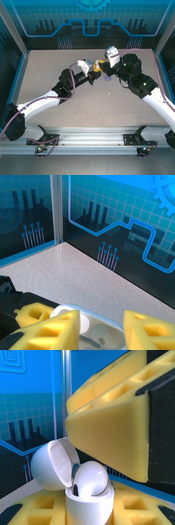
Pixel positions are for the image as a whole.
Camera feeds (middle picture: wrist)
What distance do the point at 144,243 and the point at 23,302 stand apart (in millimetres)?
535

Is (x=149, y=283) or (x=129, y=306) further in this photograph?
(x=149, y=283)

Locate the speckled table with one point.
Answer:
[92,273]

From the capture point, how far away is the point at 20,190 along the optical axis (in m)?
0.665

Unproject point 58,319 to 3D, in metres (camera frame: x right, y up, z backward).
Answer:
(-0.015, -0.030, -0.077)

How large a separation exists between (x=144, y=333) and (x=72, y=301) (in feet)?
1.765

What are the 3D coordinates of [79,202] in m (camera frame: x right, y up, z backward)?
(-0.040, 0.301, -0.722)

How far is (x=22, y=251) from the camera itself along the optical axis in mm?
821

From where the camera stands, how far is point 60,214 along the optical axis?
33.41 inches

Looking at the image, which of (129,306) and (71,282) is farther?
(71,282)

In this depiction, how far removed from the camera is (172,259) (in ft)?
1.669

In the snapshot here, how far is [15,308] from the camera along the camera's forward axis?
117 millimetres

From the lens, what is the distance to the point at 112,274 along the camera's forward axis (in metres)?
0.719

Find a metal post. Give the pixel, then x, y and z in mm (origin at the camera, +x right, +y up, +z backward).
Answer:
(56, 209), at (-175, 298, -826)

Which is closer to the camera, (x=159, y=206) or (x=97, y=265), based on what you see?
(x=159, y=206)

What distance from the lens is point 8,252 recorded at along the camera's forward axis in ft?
2.511

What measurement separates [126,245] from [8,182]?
0.560 metres

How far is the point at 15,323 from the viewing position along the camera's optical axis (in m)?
0.117

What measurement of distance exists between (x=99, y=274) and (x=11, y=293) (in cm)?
59.9

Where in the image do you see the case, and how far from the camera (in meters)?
(104, 337), 0.103 meters
